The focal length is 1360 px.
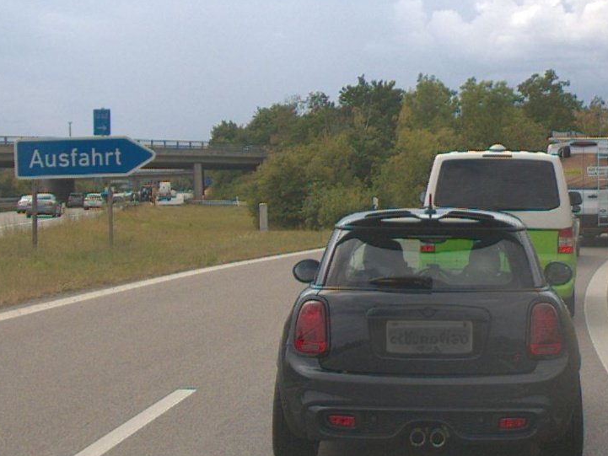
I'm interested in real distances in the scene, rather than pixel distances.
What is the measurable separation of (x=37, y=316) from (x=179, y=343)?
333 cm

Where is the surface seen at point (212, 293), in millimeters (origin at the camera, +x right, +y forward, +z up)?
(-1301, 19639, -888)

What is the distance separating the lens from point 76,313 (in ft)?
55.1

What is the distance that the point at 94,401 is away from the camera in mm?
10125

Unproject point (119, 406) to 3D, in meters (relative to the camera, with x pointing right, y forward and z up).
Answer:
(-1.32, 9.98, -1.22)

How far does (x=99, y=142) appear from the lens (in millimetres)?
34790

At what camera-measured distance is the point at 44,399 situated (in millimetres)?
10302

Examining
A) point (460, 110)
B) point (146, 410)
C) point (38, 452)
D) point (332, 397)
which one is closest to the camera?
point (332, 397)

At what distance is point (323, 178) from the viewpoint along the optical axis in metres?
68.3

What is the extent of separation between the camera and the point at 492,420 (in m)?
7.12

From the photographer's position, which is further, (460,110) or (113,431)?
(460,110)

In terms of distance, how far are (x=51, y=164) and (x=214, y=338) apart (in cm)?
2148

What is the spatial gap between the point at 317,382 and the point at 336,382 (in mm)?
152

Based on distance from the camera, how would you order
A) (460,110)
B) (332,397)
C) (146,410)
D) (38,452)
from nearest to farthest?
1. (332,397)
2. (38,452)
3. (146,410)
4. (460,110)

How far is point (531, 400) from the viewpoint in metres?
7.13

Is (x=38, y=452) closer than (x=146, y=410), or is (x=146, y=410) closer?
(x=38, y=452)

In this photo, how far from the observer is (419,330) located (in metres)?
7.30

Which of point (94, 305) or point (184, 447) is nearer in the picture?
point (184, 447)

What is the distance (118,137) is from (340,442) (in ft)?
91.8

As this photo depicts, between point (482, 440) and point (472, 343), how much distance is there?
0.50 m

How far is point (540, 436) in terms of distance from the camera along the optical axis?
7.13 metres

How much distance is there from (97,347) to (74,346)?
23 cm

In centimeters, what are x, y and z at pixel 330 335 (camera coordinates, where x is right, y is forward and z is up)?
(15, 738, -56)
